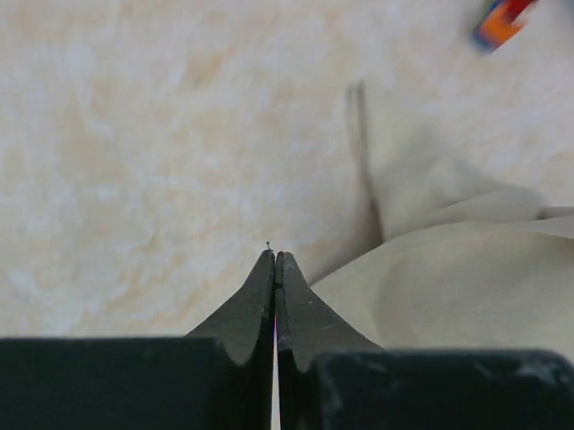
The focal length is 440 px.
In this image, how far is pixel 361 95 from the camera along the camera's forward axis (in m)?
0.463

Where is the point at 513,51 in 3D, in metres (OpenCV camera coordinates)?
(0.288, -0.208, 0.557)

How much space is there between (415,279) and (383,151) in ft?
0.497

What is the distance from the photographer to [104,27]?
0.391 meters

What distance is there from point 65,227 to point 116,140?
83 millimetres

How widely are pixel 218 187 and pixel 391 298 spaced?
0.570 ft

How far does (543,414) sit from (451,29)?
584 mm

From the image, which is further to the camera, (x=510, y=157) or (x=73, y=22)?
(x=510, y=157)

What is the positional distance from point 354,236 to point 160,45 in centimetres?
25.5

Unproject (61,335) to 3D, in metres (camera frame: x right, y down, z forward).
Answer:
(-0.170, 0.091, 0.327)

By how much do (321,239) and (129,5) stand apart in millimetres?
283

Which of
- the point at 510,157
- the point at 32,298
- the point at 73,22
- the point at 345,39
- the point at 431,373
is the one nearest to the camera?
the point at 431,373

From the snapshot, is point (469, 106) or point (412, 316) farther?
point (469, 106)

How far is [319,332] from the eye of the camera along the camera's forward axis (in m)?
0.081

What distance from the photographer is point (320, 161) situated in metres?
0.426

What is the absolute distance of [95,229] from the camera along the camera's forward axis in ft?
1.131

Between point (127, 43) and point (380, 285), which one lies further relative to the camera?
point (127, 43)

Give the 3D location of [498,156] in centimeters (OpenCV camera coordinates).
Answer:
(24.0, -6.7, 50.1)

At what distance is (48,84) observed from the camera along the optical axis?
14.23 inches

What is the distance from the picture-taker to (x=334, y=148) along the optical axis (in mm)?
435

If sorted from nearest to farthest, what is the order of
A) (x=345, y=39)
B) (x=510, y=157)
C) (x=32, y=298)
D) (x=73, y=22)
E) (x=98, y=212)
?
(x=32, y=298) < (x=98, y=212) < (x=73, y=22) < (x=345, y=39) < (x=510, y=157)

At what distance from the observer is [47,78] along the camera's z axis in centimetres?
36.2

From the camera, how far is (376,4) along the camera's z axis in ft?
1.651
